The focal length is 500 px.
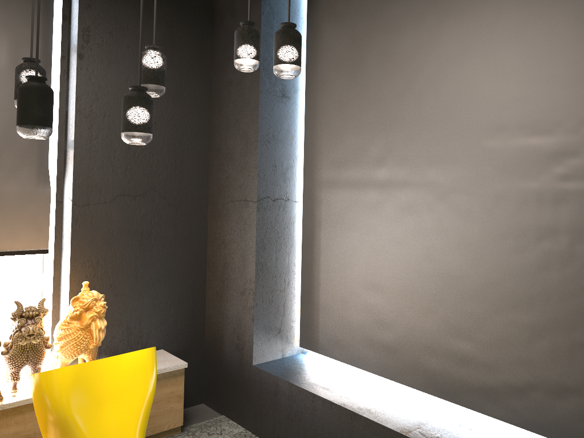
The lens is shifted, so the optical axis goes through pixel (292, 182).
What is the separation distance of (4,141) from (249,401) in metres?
2.55

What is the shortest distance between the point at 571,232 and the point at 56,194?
3.33 meters

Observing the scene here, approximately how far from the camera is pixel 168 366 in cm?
357

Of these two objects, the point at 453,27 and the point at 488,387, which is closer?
the point at 488,387

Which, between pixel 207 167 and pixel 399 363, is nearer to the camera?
pixel 399 363

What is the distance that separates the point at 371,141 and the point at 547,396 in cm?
181

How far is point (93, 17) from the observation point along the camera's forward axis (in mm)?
3653

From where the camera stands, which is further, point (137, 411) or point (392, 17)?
point (392, 17)

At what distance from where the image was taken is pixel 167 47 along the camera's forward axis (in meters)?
4.03

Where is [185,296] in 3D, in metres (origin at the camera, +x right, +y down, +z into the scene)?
(-0.87, 0.93, 4.12)

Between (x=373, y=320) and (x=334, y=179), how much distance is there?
1035mm

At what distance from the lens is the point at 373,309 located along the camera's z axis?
343cm

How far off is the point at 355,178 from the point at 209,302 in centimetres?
165

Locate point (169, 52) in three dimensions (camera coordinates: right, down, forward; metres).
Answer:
(-0.98, -1.04, 4.04)

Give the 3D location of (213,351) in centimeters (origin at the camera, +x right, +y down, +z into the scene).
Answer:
(-65, 139, 414)

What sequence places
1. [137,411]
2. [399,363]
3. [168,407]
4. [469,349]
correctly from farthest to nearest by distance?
[168,407]
[399,363]
[469,349]
[137,411]

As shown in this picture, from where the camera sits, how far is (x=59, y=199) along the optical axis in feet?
12.1

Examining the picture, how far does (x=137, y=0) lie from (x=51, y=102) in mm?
2264

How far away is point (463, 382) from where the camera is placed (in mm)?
2901

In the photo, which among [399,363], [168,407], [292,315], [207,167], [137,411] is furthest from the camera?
[207,167]

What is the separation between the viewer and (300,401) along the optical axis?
3320mm

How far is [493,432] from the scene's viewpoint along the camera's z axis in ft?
9.01

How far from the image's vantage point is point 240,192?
3.92m
